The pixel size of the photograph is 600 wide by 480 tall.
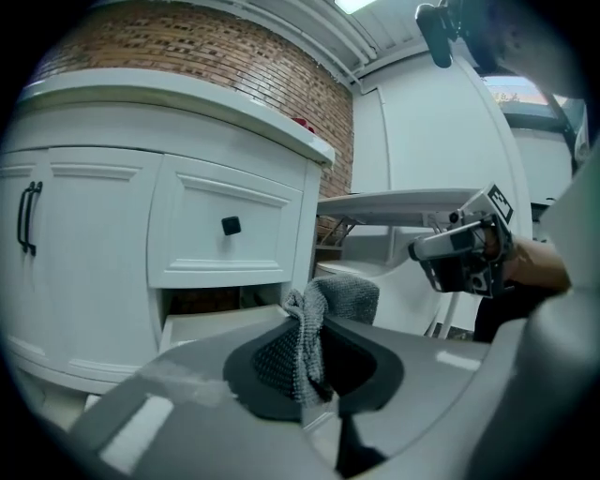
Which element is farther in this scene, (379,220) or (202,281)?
(379,220)

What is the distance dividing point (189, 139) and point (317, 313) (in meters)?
0.323

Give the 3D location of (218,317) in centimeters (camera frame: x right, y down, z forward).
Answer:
(-18.0, 16.3, 25.7)

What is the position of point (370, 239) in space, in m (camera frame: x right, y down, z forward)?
(0.543, -0.019, 1.069)

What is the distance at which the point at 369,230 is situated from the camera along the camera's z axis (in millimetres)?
1083

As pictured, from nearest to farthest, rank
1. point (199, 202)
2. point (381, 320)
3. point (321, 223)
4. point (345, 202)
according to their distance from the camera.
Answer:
point (199, 202) → point (381, 320) → point (345, 202) → point (321, 223)

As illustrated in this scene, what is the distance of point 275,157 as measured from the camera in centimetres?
28.2

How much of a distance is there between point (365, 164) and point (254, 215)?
1327mm

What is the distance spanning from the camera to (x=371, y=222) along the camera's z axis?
34.16 inches

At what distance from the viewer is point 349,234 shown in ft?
3.944

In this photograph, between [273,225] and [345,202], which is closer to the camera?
[273,225]

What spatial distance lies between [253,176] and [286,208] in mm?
98

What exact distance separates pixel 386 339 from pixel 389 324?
56.1 centimetres

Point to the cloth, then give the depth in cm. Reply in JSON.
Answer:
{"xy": [322, 306], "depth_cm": 10.6}

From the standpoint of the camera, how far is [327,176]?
108.0 cm

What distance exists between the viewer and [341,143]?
1169 mm

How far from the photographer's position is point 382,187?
41.53 inches

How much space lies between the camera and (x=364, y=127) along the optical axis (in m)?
1.193
